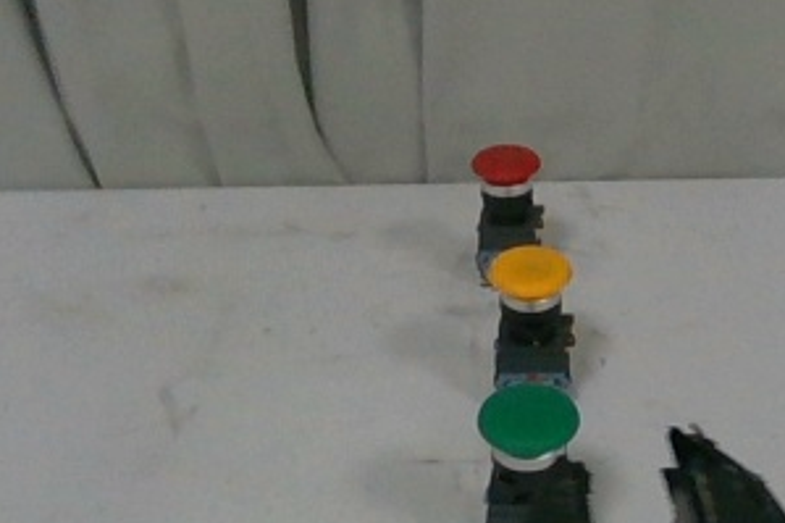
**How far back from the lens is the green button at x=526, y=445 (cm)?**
About 38.6 cm.

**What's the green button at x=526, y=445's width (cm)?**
About 3.8 cm.

